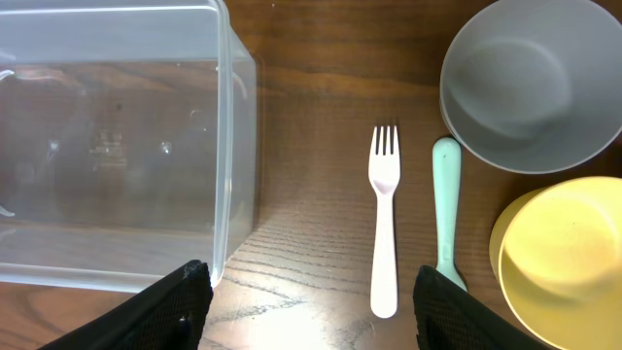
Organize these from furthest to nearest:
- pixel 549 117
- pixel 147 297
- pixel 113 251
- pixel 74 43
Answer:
pixel 113 251 → pixel 74 43 → pixel 549 117 → pixel 147 297

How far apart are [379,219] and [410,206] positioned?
0.093 ft

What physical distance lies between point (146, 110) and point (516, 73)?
0.32 metres

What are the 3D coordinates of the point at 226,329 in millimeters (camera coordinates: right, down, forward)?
(-75, 144, 291)

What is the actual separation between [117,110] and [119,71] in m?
0.04

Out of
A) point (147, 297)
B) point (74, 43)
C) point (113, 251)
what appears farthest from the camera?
point (113, 251)

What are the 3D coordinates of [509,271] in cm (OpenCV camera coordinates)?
(16.1, 7.8, 25.0)

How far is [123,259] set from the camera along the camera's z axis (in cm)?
30.3

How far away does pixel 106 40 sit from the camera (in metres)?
0.26

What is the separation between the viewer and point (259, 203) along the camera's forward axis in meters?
0.28

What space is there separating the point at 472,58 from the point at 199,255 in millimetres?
291

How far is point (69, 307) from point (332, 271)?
0.880 ft

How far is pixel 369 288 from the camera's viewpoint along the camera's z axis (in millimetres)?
273

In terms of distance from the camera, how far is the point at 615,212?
0.23 m

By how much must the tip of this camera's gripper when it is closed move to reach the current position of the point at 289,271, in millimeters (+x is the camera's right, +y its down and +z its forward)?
(-17, 53, 187)

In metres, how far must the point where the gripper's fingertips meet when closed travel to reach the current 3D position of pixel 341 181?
0.18

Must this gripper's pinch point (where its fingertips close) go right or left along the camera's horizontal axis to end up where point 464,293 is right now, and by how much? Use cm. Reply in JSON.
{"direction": "right", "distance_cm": 3.7}

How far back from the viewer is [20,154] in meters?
0.32

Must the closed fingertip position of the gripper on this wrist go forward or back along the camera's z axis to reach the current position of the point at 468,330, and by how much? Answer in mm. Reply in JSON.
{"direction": "back", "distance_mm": 31}

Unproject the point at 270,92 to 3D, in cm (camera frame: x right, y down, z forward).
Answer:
(-3.3, -7.1, 27.9)

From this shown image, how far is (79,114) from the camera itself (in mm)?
304

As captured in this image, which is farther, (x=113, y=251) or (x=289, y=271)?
(x=113, y=251)

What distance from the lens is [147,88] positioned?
29.4cm

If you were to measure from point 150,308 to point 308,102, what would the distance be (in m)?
0.23

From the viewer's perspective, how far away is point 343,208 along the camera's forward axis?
0.897ft

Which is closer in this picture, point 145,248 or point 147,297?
point 147,297

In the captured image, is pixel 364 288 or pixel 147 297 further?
pixel 364 288
